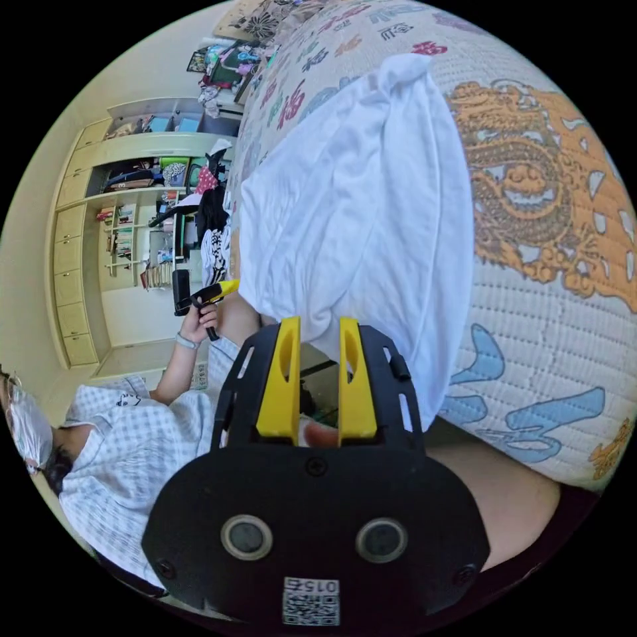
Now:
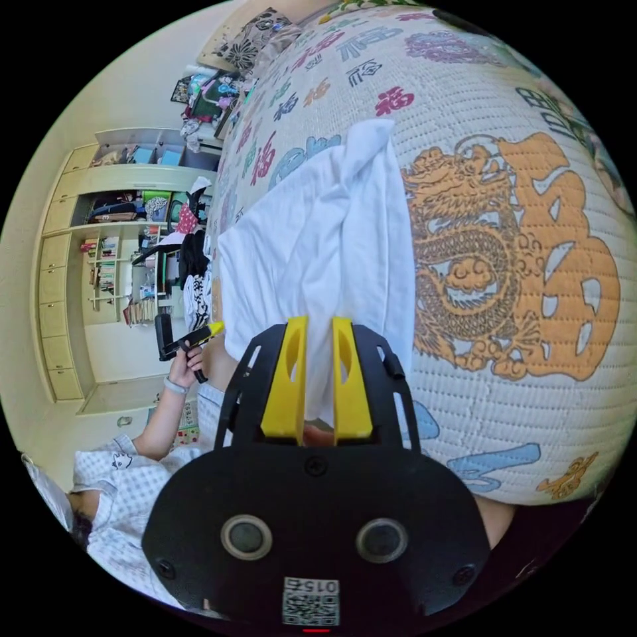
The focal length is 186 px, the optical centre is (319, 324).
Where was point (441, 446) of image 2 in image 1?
[503, 391]
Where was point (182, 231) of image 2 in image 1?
[201, 191]
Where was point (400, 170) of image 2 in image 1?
[442, 94]
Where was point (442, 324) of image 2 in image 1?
[505, 228]
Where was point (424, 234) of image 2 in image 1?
[473, 142]
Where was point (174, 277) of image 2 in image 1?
[193, 241]
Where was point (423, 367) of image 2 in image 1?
[487, 280]
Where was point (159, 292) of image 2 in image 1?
[177, 255]
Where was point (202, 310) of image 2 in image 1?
[220, 264]
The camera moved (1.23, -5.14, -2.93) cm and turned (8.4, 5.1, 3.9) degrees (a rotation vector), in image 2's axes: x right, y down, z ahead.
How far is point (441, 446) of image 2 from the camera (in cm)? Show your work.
Same point in image 1: (503, 391)
Lens distortion: too large to triangulate
Depth ~ 10.9 cm
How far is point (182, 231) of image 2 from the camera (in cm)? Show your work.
Same point in image 1: (201, 191)
Lens distortion: too large to triangulate
Depth ~ 105.5 cm
